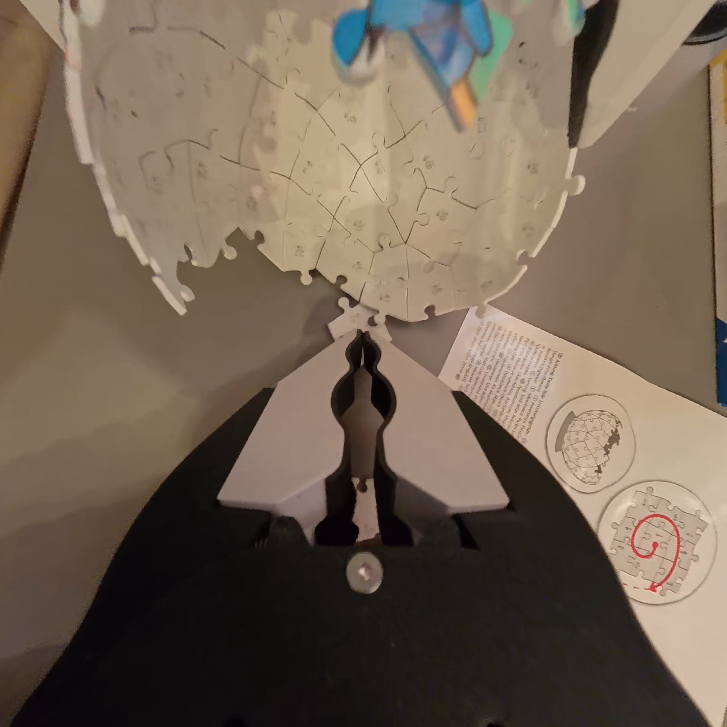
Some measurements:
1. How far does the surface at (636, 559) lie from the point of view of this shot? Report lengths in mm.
Somewhere near 159 millimetres.
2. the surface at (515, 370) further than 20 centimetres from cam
No
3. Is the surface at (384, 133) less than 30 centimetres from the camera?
Yes
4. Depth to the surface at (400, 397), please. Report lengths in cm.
About 9.3 centimetres from the camera.
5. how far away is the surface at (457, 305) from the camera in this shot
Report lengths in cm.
Roughly 13.6 centimetres.
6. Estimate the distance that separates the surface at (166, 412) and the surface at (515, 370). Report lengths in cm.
Estimated: 17.9 centimetres.
